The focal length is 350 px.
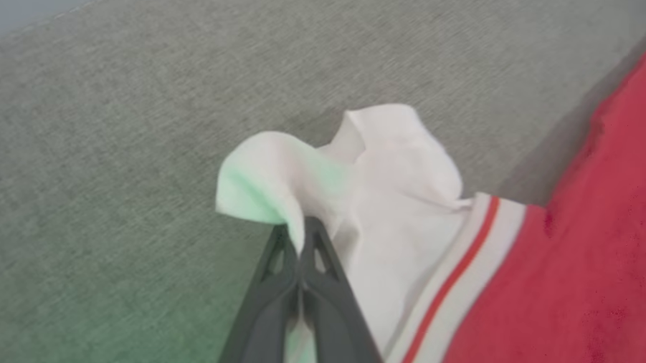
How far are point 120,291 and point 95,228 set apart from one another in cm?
2.5

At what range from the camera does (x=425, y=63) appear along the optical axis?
16.6cm

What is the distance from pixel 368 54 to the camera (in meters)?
0.157

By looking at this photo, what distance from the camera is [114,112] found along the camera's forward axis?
0.124m

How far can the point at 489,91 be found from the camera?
170mm

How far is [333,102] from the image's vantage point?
0.156m

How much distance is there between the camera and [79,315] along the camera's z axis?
115mm

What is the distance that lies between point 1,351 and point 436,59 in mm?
203

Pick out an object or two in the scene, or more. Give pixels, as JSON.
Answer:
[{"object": "garment", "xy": [622, 278]}]

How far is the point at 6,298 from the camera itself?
110 millimetres

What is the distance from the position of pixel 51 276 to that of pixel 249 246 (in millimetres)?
69

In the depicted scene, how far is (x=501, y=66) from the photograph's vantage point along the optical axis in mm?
171

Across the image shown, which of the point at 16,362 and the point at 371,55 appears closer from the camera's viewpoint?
the point at 16,362

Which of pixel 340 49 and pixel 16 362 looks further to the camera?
pixel 340 49

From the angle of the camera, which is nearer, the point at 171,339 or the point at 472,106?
the point at 171,339

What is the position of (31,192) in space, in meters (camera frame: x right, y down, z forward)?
(-0.102, 0.004, 0.117)

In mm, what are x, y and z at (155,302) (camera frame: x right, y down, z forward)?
(-59, 43, 123)
